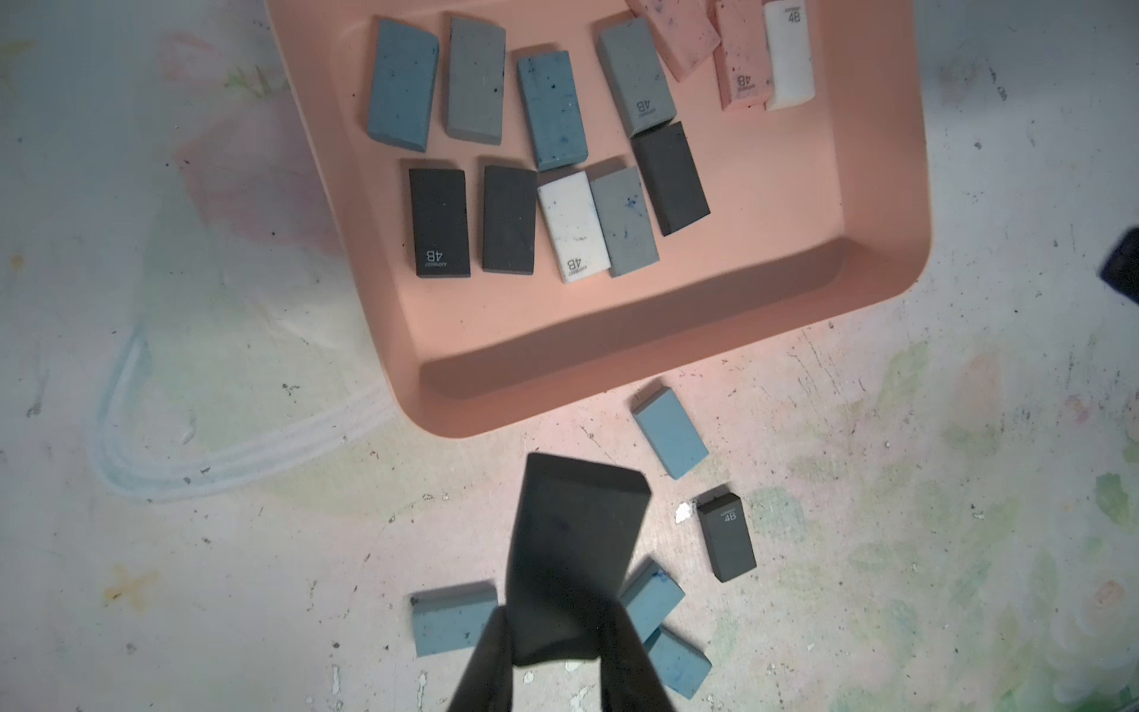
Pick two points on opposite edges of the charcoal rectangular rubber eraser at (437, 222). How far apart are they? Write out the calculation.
Actual size ≈ 2.5 cm
Opposite edges: (412, 224), (467, 221)
Size in the image = √((467 - 412)² + (224 - 221)²) = 55 px
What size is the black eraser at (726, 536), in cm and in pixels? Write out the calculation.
Actual size ≈ 4.9 cm
Opposite edges: (716, 497), (737, 576)
Size in the image = √((737 - 716)² + (576 - 497)²) = 82 px
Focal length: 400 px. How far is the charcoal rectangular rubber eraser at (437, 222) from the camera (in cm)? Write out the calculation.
Depth = focal length · actual size / size in the image = 400 · 2.5 / 55 = 18.2 cm
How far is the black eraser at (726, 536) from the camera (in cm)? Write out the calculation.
Depth = focal length · actual size / size in the image = 400 · 4.9 / 82 = 23.9 cm
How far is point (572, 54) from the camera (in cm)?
19.1
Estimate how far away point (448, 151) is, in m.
0.19
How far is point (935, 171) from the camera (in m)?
0.24
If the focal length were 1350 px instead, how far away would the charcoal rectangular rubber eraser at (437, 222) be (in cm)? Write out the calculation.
Depth = focal length · actual size / size in the image = 1350 · 2.5 / 55 = 61.4 cm
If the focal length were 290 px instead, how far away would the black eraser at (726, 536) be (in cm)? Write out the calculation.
Depth = focal length · actual size / size in the image = 290 · 4.9 / 82 = 17.3 cm
